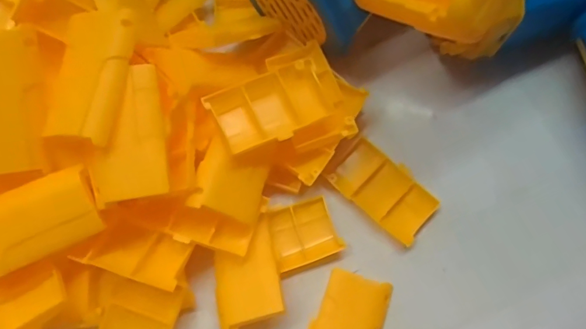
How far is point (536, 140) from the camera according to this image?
0.286 meters

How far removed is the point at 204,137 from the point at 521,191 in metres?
0.194

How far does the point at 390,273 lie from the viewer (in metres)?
0.257

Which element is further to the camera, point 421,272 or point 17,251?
point 421,272

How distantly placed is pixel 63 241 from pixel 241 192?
3.38 inches

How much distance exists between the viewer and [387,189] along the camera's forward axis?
271mm

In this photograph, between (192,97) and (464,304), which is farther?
(464,304)

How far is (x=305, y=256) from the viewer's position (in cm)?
25.4

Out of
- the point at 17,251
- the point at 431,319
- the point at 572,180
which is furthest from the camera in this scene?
the point at 572,180

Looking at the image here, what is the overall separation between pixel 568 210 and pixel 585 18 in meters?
0.116

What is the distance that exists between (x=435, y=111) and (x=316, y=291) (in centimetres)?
13.9

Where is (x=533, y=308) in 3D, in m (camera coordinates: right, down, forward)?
(0.138, 0.083, 0.257)

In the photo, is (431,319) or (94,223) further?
(431,319)

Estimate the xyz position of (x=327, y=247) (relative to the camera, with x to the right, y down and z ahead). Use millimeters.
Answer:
(20, 47, 254)

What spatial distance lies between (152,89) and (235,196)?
2.61 inches

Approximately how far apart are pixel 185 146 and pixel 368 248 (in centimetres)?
12.0

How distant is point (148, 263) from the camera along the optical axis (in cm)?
22.3

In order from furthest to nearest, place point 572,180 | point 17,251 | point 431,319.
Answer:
point 572,180 > point 431,319 > point 17,251

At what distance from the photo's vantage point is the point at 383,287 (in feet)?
0.829

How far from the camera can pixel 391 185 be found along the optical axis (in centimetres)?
27.1

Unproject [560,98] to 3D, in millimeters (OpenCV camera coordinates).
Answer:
(176, -43, 293)

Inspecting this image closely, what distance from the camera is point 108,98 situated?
204 millimetres

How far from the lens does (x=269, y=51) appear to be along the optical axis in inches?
11.44
